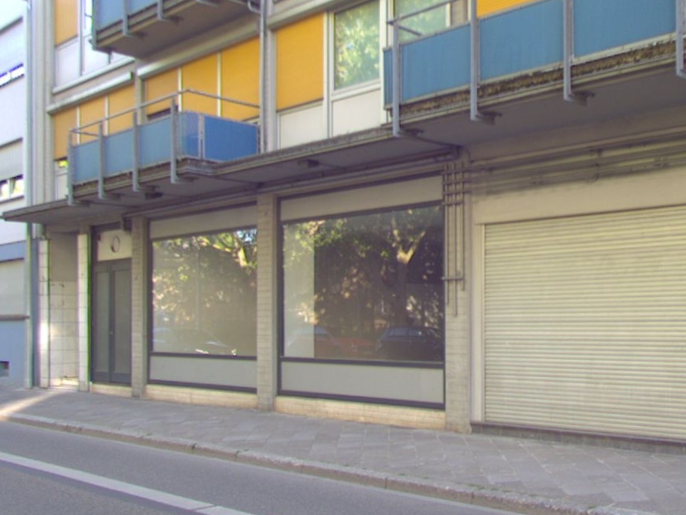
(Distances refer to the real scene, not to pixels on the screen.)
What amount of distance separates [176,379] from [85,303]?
11.6ft

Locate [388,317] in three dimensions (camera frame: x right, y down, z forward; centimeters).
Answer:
(118, 145, 2067)

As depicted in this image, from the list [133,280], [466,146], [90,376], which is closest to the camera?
[466,146]

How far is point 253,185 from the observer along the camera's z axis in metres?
13.6

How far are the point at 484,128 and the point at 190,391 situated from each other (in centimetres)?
792

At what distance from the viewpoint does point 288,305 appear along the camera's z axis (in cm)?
1342

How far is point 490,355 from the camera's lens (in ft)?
33.1

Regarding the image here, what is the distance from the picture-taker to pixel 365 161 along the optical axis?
1147 cm

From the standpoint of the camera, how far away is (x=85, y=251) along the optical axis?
58.8 ft

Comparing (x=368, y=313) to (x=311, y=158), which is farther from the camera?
(x=368, y=313)

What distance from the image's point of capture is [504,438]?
31.9ft

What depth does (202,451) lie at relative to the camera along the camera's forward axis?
10.3m

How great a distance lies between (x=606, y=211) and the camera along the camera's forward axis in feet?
29.6

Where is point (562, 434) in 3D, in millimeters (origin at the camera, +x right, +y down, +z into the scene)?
(2535, 1979, 9238)

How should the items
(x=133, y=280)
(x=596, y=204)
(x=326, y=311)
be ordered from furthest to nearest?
(x=326, y=311) → (x=133, y=280) → (x=596, y=204)

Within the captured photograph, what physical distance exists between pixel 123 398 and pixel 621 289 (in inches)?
432

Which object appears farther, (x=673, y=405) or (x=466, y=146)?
(x=466, y=146)

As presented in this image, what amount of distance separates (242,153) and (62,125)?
298 inches

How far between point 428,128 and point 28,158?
1288 centimetres

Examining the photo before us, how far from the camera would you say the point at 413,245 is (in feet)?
67.9

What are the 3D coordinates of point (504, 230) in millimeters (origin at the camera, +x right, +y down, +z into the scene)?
(1990, -318, 10045)

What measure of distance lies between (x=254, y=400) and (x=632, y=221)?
715 cm

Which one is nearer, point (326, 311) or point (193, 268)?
point (193, 268)
